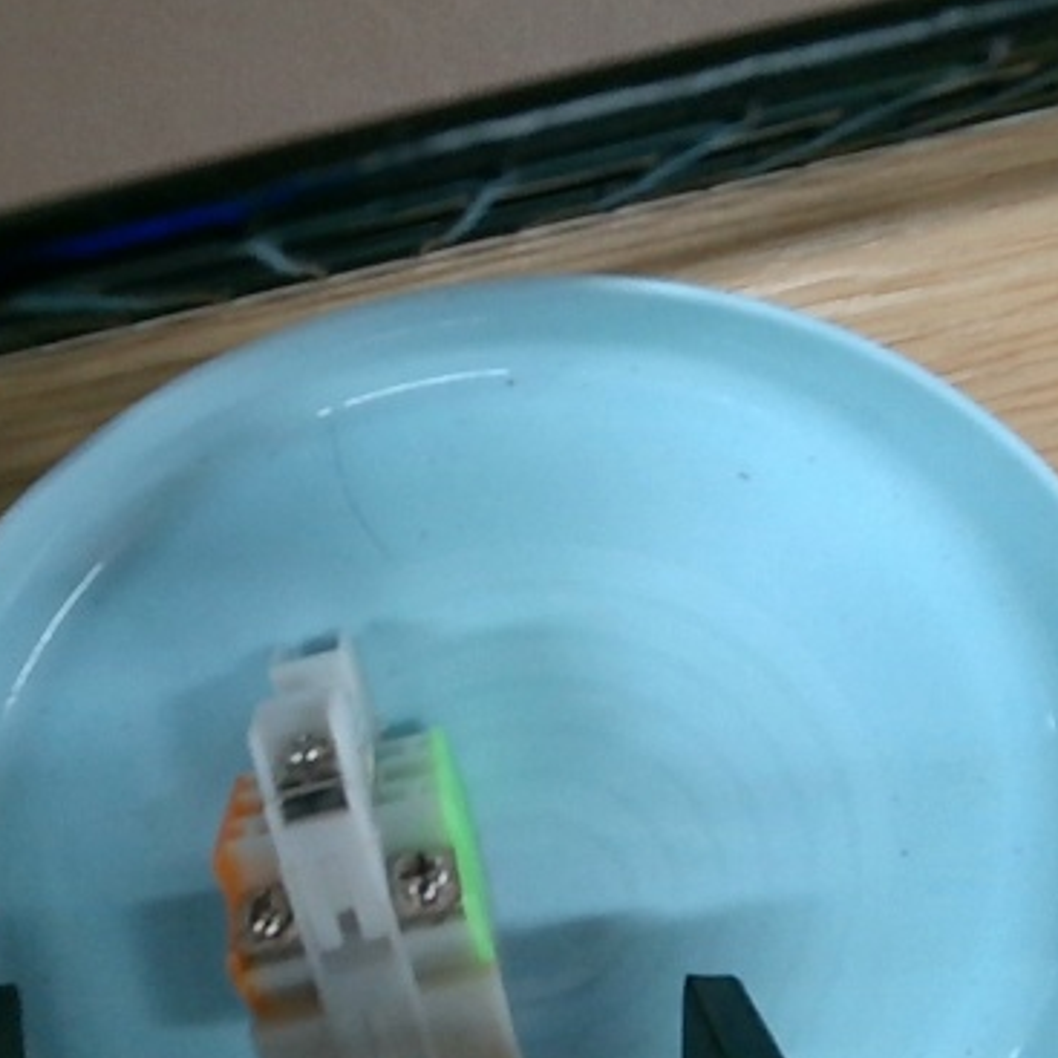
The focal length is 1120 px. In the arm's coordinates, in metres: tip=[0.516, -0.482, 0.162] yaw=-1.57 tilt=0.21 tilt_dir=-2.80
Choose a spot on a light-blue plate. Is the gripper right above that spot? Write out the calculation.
Light-blue plate: at (854, 716)
Going straight down, the gripper lands at: (359, 1005)
Error right in the picture ≈ 0.076 m
Error up in the picture ≈ 0.038 m
Picture right, in the arm's axes = (cos(yaw), sin(yaw)) = (cos(-1.57), sin(-1.57)) = (0.001, -1.000)
Picture up, in the arm's axes = (-sin(yaw), cos(yaw)) = (1.000, 0.001)
Move = error right × picture right + error up × picture up = 0.076 × (0.001, -1.000) + 0.038 × (1.000, 0.001) = (0.038, -0.076) m
Target = tip + move = (0.516, -0.482) + (0.038, -0.076) = (0.554, -0.558) m
Length of the move = √(0.038² + (-0.076)²) = 0.085 m
Lined up (within 0.02 m)? 0.085 ≥ 0.02, so no
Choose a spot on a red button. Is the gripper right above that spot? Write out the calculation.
Red button: at (373, 961)
Going straight down, the gripper lands at: (359, 1005)
Error right in the picture ≈ 0.003 m
Error up in the picture ≈ 0.027 m
Picture right, in the arm's axes = (cos(yaw), sin(yaw)) = (cos(-1.57), sin(-1.57)) = (0.001, -1.000)
Picture up, in the arm's axes = (-sin(yaw), cos(yaw)) = (1.000, 0.001)
Move = error right × picture right + error up × picture up = 0.003 × (0.001, -1.000) + 0.027 × (1.000, 0.001) = (0.027, -0.003) m
Target = tip + move = (0.516, -0.482) + (0.027, -0.003) = (0.543, -0.485) m
Length of the move = √(0.027² + (-0.003)²) = 0.027 m
Lined up (within 0.02 m)? 0.027 ≥ 0.02, so no
